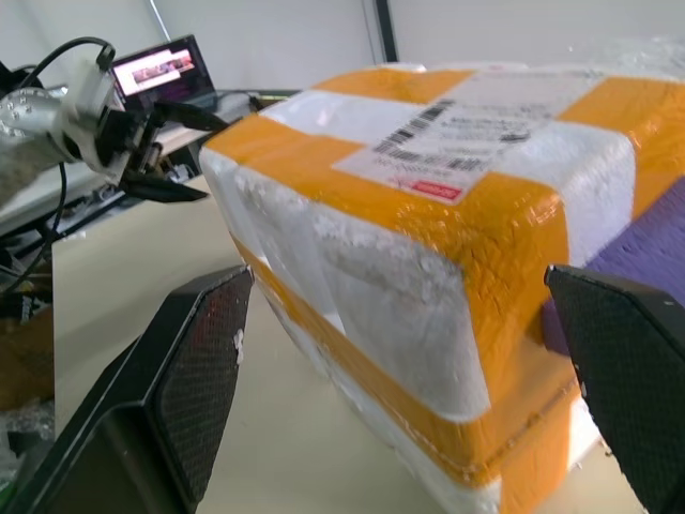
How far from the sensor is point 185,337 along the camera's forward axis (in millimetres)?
67

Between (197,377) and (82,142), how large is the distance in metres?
0.394

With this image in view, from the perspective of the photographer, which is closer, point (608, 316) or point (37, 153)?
point (608, 316)

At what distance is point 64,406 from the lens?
1.333ft

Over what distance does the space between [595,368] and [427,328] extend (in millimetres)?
37

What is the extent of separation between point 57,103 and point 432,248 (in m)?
0.428

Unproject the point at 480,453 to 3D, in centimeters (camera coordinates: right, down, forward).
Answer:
(4.4, 6.2, 13.0)

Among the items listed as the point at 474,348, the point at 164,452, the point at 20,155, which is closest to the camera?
the point at 164,452

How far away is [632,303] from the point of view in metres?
0.072

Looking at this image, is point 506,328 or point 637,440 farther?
point 506,328

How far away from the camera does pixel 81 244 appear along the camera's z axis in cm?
71.9

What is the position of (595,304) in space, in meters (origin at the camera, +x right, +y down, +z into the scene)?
(0.051, 0.010, 0.082)

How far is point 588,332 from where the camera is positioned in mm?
85

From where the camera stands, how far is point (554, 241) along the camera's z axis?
0.340 feet

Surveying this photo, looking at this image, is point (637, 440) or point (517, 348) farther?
point (517, 348)

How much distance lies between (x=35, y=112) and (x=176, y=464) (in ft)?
1.446

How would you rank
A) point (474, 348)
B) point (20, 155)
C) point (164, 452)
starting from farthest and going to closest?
point (20, 155)
point (474, 348)
point (164, 452)

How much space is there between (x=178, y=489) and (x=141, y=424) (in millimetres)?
15

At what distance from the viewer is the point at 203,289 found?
0.266ft

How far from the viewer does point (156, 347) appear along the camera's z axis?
65 millimetres

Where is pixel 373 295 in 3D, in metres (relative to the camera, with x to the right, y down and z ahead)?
(0.010, 0.011, 0.119)

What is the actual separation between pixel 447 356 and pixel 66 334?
1.767 feet

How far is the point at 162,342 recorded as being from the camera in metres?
0.066
